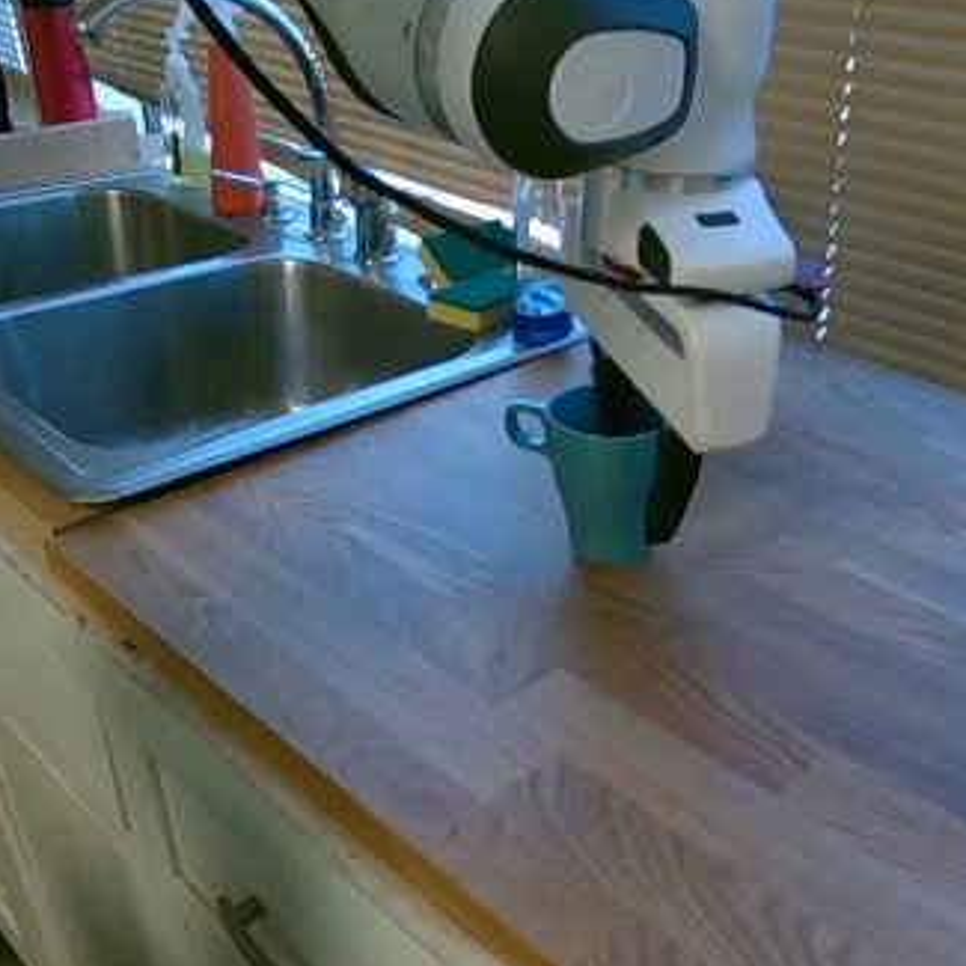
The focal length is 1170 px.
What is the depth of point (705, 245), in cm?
53.8
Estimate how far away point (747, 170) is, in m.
0.564
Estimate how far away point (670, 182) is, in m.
0.551
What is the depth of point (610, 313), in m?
0.652
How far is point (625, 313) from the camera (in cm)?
63.2
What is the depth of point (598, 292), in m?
0.664
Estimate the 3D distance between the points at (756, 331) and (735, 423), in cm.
4.5
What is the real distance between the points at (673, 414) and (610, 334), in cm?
8.7
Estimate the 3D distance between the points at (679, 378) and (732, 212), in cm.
8.2
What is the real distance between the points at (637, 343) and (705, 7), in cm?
17.3
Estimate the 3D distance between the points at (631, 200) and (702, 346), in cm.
7.9
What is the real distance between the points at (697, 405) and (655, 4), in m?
0.176
